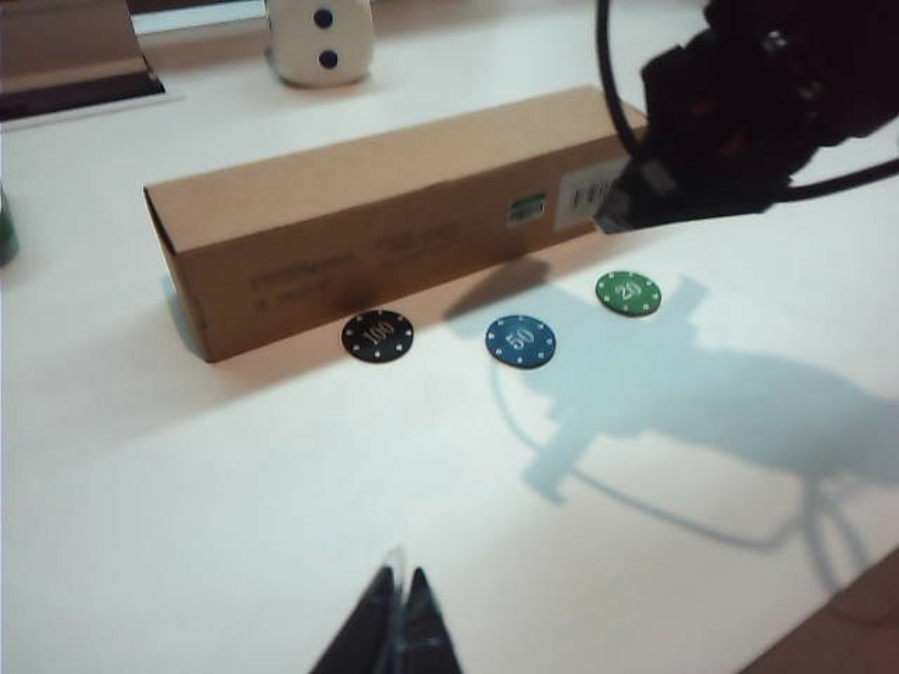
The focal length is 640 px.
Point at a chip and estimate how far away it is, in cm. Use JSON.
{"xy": [520, 340], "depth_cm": 34.6}
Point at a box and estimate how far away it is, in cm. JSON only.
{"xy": [288, 245], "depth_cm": 30.7}
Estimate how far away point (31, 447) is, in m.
0.286
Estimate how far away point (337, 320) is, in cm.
35.3
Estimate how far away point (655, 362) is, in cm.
34.2
